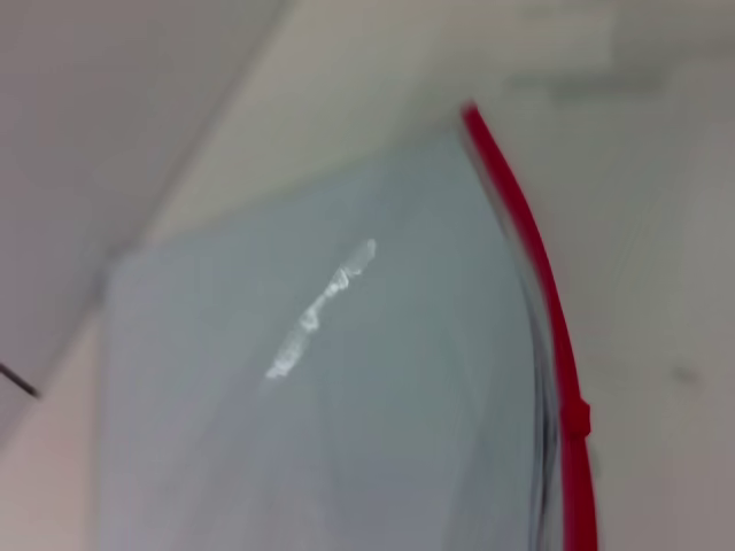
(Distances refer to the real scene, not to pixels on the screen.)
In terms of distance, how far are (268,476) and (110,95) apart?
0.761 feet

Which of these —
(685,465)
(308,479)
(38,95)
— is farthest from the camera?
(38,95)

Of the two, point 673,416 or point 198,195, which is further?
point 198,195

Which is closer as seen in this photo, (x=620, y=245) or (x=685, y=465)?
(x=685, y=465)

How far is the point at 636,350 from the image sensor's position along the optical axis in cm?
26.6

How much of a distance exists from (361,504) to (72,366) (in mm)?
187

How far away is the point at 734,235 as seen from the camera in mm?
279

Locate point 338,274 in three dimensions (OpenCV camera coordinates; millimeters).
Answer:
(-11, -2, 344)

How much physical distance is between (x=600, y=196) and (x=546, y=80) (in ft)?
0.302

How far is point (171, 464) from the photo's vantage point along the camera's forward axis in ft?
1.035

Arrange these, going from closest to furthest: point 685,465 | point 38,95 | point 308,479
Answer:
point 685,465 → point 308,479 → point 38,95

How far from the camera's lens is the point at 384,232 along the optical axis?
0.350m

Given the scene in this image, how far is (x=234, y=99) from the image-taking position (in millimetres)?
471

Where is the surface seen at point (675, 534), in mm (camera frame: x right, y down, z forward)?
(102, 83, 228)

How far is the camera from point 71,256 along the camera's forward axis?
38.2cm

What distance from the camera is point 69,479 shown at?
1.093ft

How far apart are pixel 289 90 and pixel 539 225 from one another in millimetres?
211

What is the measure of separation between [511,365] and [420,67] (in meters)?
0.212

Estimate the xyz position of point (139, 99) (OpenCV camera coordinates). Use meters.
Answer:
(-0.128, -0.104, 0.410)

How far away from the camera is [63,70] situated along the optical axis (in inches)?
14.35

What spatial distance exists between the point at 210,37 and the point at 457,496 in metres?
0.334

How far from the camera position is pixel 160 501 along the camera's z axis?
30.7 centimetres

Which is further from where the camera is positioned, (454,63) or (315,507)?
(454,63)
